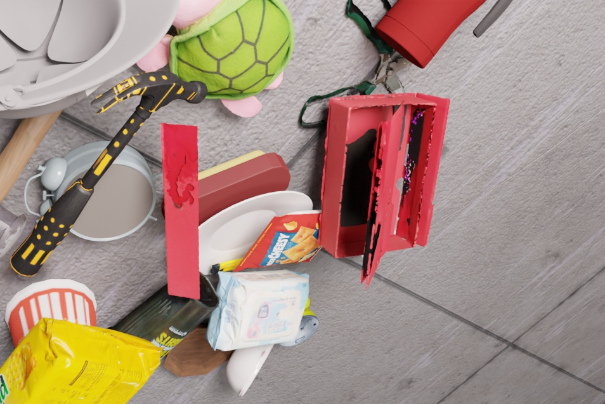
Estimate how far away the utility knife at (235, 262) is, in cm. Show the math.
Edge pixels: (210, 268), (315, 253)
Physical span across the line of sight ≈ 16.5 cm
Apparent span = √((315 − 210)² + (268 − 253)²) = 106 px
Focal length ≈ 580 px
Depth = focal length × physical span / apparent span = 580 × 16.5 / 106 = 90.3 cm
